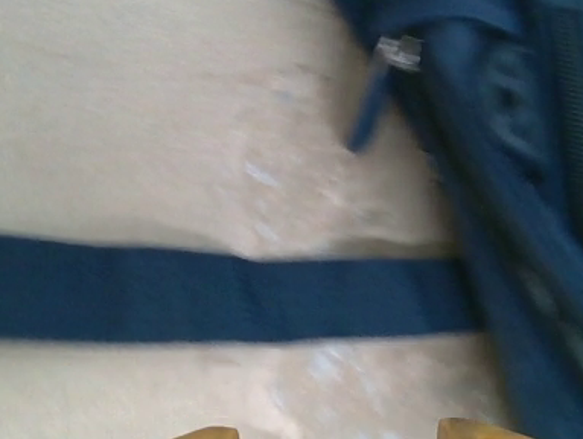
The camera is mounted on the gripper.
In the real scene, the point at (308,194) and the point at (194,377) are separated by 0.061 m, point to point.
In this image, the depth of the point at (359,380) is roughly 0.174 m.
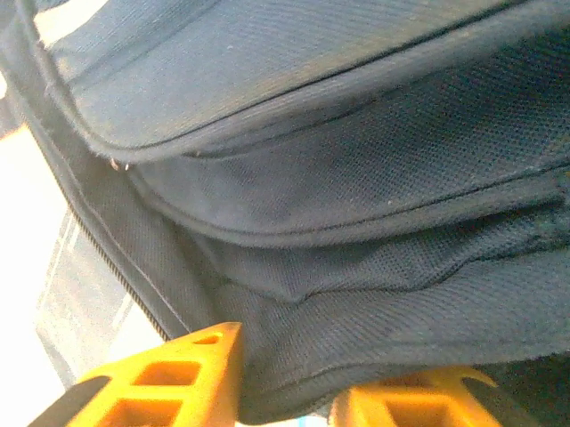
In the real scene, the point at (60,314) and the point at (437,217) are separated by 0.330 m, point to point.
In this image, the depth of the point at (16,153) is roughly 0.260 m.
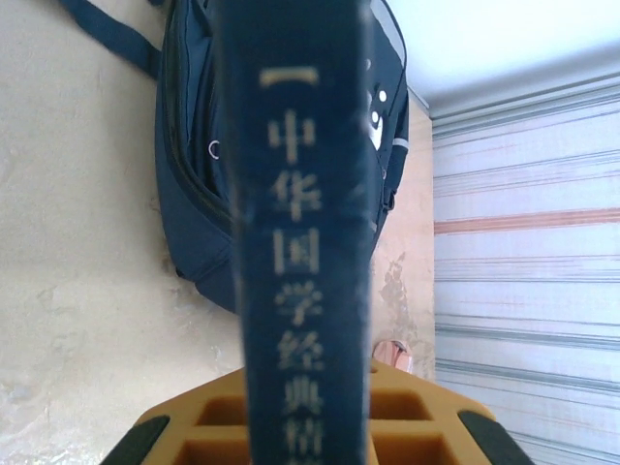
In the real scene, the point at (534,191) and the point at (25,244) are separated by 0.816 m, point to point.
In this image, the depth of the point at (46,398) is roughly 0.225 m.
